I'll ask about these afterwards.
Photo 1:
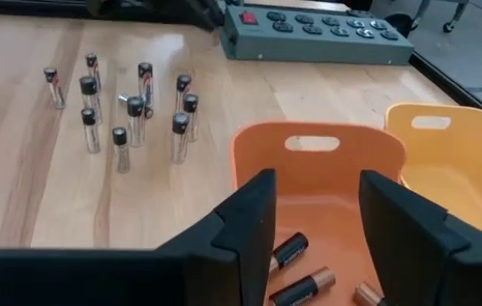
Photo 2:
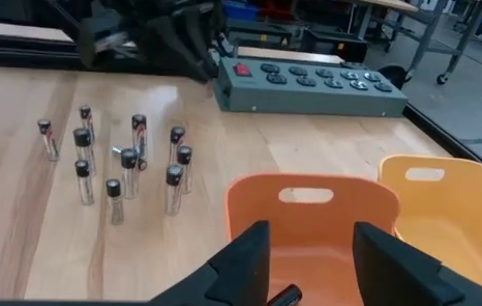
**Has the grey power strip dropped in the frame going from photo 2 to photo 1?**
no

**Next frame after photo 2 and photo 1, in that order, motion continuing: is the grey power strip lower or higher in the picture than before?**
higher

